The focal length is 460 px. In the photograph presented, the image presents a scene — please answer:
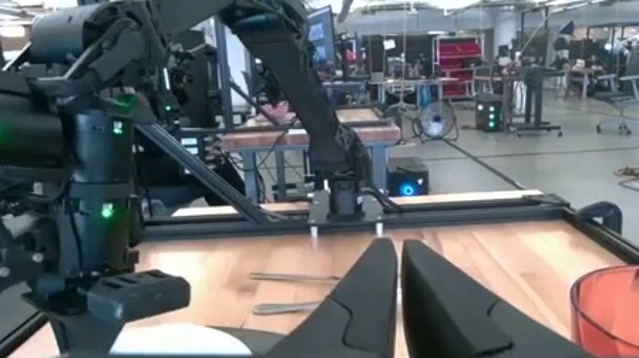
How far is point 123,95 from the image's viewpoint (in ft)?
1.077

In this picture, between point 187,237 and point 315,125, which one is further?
point 187,237

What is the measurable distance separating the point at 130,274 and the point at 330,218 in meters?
0.515

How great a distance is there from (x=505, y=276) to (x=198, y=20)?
0.471 meters

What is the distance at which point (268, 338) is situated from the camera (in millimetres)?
491

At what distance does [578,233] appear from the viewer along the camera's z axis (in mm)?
708

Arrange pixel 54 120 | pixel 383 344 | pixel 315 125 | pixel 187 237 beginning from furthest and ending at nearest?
pixel 187 237 > pixel 315 125 > pixel 54 120 > pixel 383 344

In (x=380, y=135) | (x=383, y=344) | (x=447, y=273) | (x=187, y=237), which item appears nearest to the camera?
(x=383, y=344)

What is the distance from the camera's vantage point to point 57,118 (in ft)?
0.998

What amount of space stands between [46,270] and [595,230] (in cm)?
70.1

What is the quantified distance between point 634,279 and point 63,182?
34.1 cm

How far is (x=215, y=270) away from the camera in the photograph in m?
0.696

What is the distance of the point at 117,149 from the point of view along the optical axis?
0.320 metres

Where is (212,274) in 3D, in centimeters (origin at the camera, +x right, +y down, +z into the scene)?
(-15.5, 14.1, 68.4)

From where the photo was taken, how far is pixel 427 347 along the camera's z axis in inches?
3.22

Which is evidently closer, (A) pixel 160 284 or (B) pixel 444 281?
(B) pixel 444 281

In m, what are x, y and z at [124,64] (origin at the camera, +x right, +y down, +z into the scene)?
(-0.134, -0.079, 0.331)

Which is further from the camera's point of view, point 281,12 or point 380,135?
point 380,135

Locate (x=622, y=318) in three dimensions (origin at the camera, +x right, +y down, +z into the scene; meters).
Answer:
(0.157, 0.072, 0.225)

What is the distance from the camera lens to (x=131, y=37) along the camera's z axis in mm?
342

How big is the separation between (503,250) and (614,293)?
0.463 m

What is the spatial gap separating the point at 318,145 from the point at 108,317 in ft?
1.499

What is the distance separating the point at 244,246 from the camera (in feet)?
2.604
